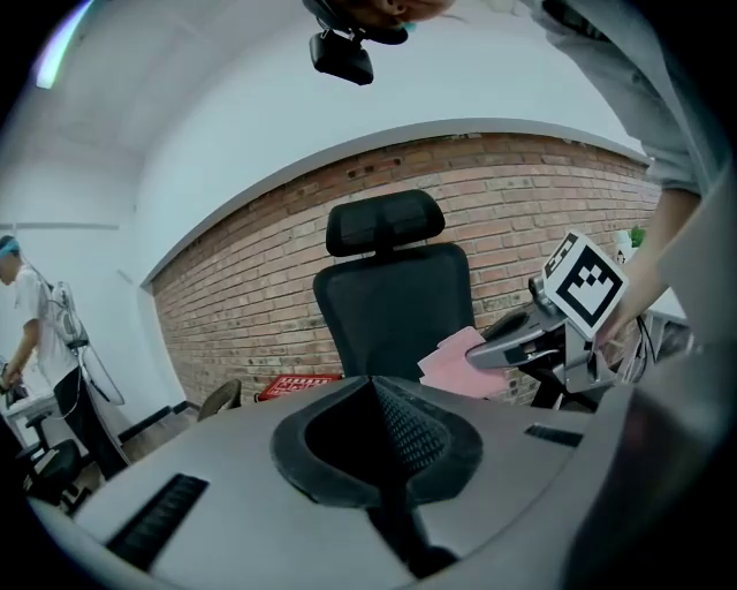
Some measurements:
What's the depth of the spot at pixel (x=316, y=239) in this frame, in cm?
~72.9 cm
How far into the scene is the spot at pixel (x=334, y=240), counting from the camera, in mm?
~495 mm
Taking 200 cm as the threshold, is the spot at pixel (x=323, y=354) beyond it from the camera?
No
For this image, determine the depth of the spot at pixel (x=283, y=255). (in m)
~0.769 m
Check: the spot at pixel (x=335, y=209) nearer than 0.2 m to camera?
No
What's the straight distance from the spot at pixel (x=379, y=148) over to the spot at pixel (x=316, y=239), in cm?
~49.5 cm
